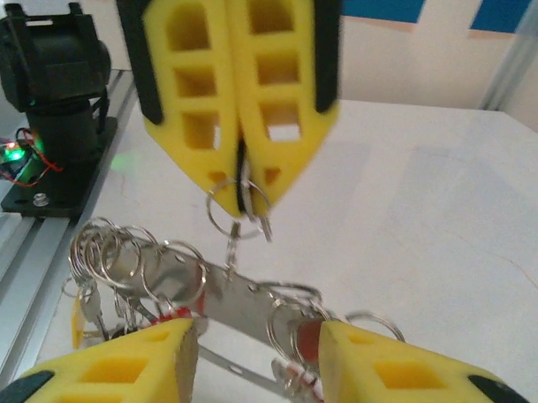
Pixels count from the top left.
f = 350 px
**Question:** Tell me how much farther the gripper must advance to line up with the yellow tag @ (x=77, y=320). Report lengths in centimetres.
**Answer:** 10.9 cm from the fingertips.

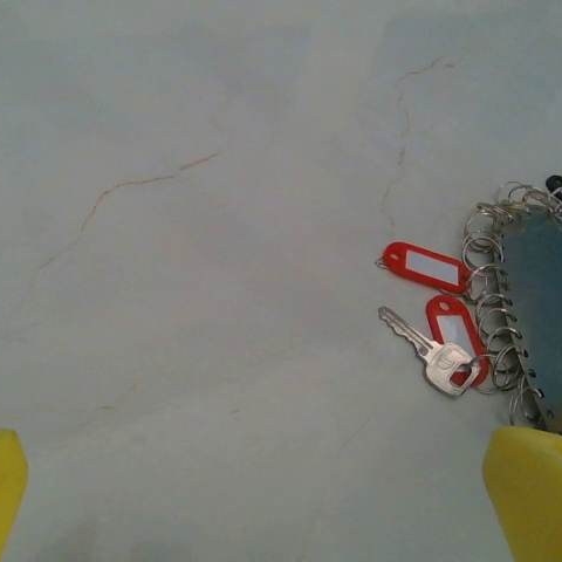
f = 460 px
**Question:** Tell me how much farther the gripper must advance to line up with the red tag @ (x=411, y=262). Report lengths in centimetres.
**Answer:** 15.6 cm from the fingertips.

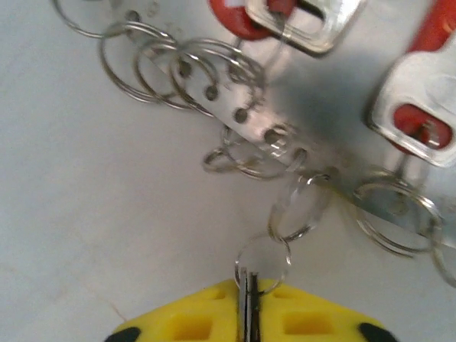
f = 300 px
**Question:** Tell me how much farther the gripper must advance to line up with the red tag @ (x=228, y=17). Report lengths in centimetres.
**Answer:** 1.7 cm from the fingertips.

